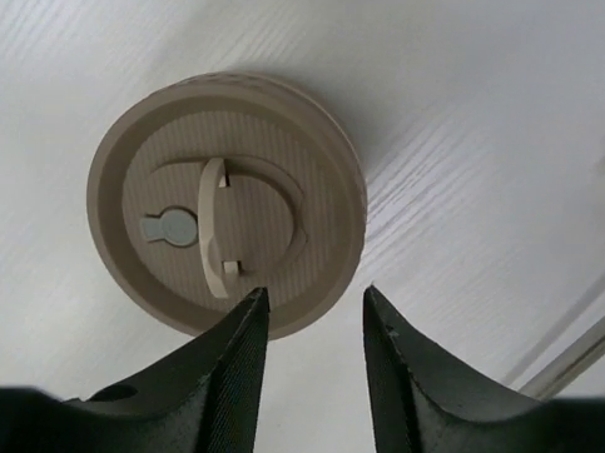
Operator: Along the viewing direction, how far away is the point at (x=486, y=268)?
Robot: 10.3 inches
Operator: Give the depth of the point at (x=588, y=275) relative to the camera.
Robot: 10.1 inches
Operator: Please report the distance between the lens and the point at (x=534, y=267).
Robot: 10.1 inches
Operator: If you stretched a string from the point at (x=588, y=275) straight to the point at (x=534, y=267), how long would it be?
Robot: 1.2 inches
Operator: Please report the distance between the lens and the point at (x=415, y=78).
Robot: 9.1 inches
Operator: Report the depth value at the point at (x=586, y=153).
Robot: 9.2 inches
